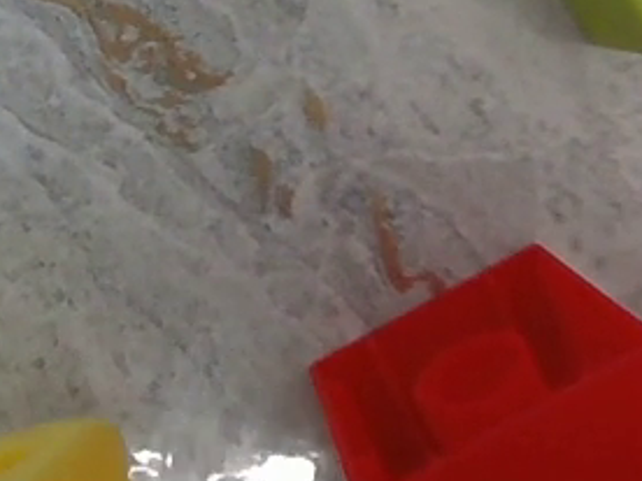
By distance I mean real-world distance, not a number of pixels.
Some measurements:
> Find the distance between the spot at pixel (466, 363) and the spot at pixel (3, 454).
4.6 centimeters
> Which of the spot at pixel (3, 454) and the spot at pixel (296, 356) is at the greater distance from the camera?
the spot at pixel (296, 356)
> Distance of the spot at pixel (131, 419) relative to the spot at pixel (296, 356)?
1.9 centimeters
> What's the distance to the spot at pixel (466, 363) from the camera position?
10.0 centimeters
> The spot at pixel (633, 49) and the spot at pixel (559, 282): distance?
2.8 centimeters
> Checking: how far is the spot at pixel (559, 282) from my camera right now?
10.3 centimeters
> What is the distance between the camera and the spot at pixel (131, 419)?
11.0 centimeters
